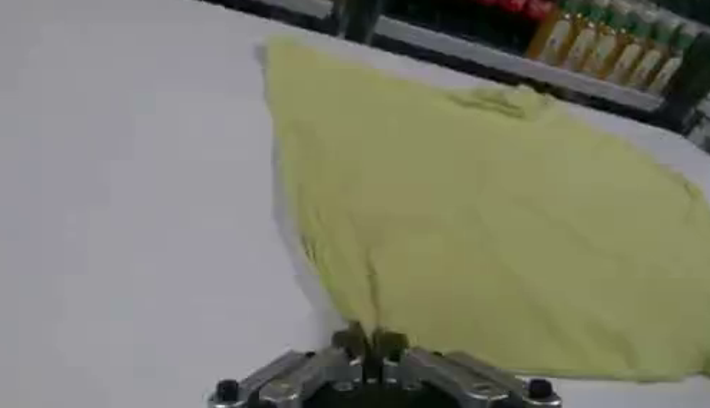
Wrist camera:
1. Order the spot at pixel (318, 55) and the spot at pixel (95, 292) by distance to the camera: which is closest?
the spot at pixel (95, 292)
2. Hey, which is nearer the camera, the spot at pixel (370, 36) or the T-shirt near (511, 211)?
the T-shirt near (511, 211)
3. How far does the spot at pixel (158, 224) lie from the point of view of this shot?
0.248 metres
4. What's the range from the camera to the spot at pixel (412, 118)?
0.479 metres
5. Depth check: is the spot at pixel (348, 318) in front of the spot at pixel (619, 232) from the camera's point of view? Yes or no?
yes
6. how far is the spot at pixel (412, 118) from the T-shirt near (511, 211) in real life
0.146 metres
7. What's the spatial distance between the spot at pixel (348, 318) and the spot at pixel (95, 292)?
0.118 metres
